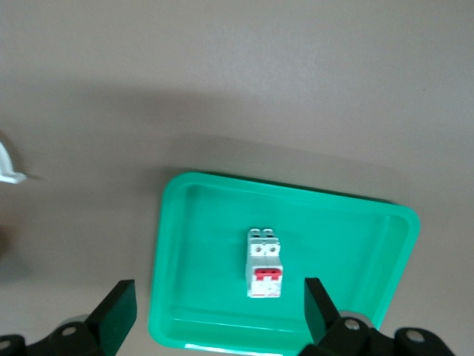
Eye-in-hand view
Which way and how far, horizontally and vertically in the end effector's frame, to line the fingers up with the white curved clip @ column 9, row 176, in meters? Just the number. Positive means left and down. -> [+0.253, -0.044]
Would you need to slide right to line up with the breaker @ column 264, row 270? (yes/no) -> Yes
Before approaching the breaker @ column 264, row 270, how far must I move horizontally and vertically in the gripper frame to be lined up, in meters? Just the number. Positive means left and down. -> [-0.041, +0.063]
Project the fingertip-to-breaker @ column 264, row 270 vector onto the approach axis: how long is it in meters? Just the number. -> 0.158
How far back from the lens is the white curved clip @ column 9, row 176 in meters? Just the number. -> 0.328
